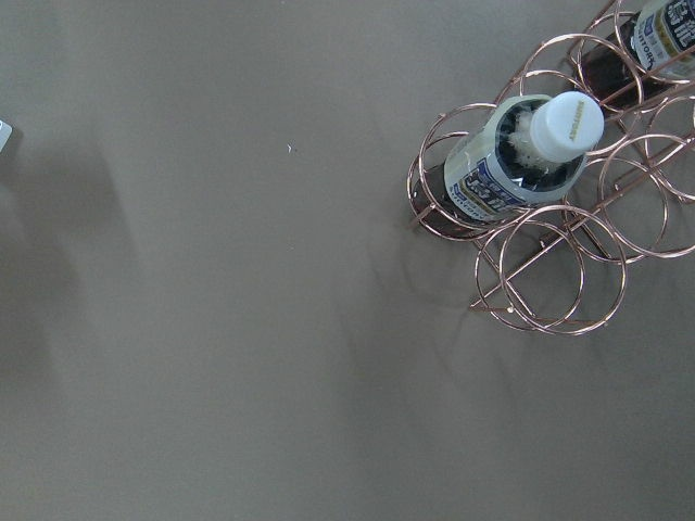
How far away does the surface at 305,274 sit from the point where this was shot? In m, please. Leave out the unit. 0.444
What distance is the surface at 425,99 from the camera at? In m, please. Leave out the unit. 0.462
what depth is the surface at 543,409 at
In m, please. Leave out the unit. 0.443
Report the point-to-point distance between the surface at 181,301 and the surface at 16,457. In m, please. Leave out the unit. 0.188
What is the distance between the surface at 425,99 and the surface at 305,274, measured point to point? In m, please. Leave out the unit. 0.193
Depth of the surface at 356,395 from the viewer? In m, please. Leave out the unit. 0.437
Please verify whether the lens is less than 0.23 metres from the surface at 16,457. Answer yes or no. No.
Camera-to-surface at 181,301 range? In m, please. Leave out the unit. 0.438
